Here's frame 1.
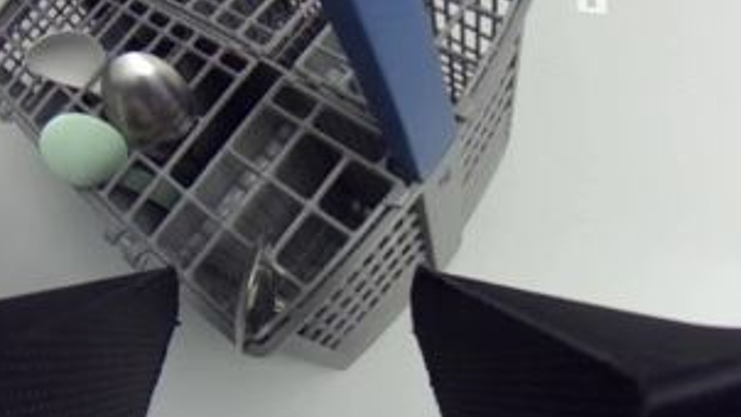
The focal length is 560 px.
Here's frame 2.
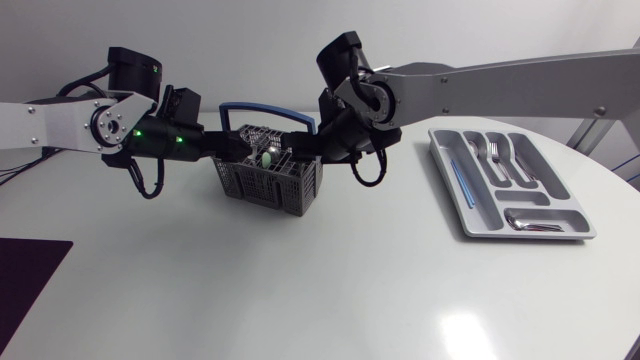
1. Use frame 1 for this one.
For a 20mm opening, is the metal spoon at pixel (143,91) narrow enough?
No
